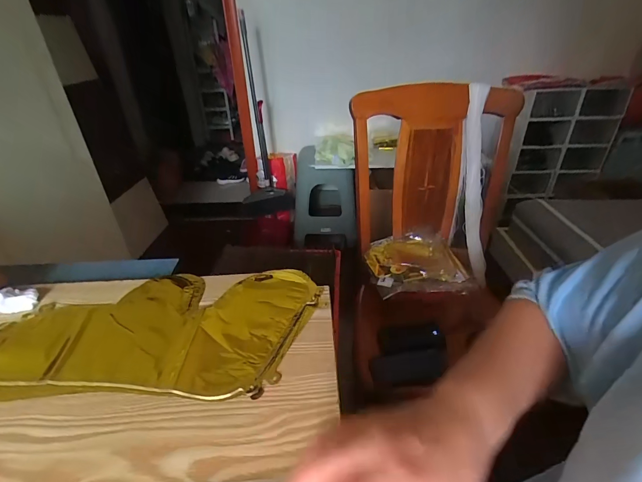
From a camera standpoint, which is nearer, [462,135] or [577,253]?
[462,135]

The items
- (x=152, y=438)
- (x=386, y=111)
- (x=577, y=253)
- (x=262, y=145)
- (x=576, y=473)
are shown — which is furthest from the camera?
(x=262, y=145)

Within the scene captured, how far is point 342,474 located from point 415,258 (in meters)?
0.851

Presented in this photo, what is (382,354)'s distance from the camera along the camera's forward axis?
2.664ft

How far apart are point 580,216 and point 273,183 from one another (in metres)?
1.792

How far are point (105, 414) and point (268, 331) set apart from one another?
0.636ft

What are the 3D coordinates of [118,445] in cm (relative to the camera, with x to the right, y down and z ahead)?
(-19.9, 20.2, 33.1)

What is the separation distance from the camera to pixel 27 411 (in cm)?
36.5

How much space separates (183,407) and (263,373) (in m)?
0.091

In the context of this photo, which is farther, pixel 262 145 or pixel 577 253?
pixel 262 145

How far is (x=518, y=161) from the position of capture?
2305mm

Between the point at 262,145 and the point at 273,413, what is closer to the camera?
the point at 273,413

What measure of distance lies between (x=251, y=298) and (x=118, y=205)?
167.4 centimetres

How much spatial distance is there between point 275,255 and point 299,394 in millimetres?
683

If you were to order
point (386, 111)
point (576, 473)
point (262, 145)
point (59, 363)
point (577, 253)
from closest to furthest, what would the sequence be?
point (576, 473)
point (59, 363)
point (386, 111)
point (577, 253)
point (262, 145)

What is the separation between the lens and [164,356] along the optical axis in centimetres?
41.5

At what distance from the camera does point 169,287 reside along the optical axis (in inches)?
20.88

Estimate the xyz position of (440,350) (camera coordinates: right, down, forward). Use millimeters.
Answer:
(292, 267, 822)

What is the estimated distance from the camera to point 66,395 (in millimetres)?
379

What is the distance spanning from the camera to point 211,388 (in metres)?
0.377

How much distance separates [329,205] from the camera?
2.081 metres

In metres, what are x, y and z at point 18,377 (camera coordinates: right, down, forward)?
(-0.361, 0.163, 0.402)

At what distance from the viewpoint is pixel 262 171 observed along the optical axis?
2.246 m
